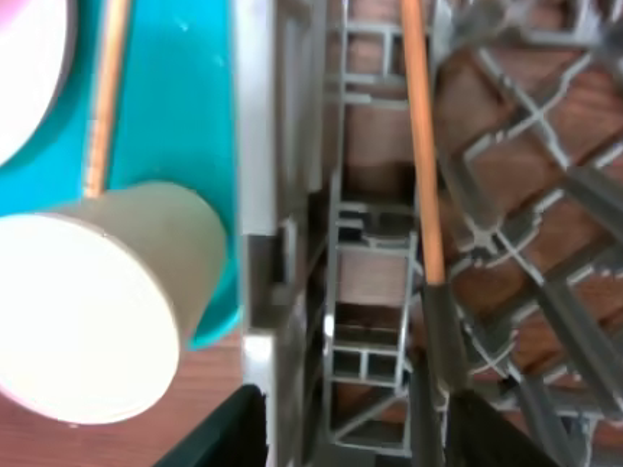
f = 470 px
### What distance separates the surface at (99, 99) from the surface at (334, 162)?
0.108 m.

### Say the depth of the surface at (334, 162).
0.193 m.

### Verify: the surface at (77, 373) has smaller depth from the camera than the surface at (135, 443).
Yes.

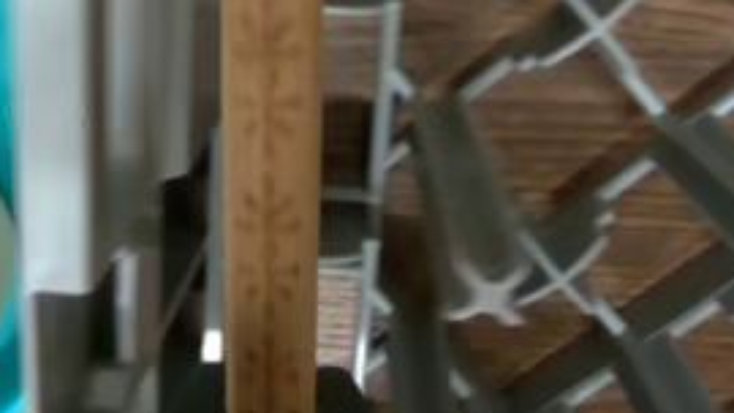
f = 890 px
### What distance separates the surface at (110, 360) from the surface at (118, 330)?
0.005 m.

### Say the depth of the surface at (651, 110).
0.192 m.

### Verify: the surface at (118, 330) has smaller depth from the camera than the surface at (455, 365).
Yes.

